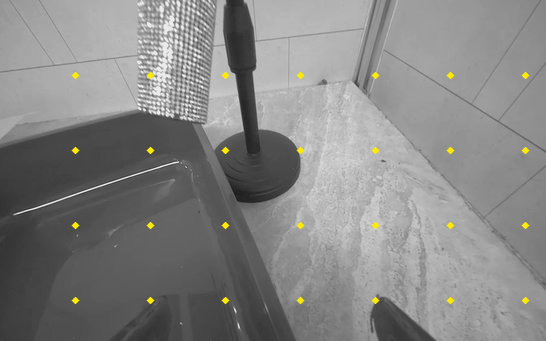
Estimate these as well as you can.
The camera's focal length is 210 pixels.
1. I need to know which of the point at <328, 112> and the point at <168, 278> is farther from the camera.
the point at <328, 112>
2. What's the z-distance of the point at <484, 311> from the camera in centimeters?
about 15.3 cm
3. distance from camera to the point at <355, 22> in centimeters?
about 39.7 cm
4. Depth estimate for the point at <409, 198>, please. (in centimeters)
about 23.0 cm
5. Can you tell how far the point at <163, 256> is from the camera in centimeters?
about 19.2 cm
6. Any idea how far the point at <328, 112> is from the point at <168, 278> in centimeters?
about 31.4 cm
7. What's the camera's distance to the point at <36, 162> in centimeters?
about 21.6 cm
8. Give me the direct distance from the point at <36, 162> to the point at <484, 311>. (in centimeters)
about 42.7 cm
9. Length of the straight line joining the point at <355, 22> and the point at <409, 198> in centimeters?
about 32.3 cm
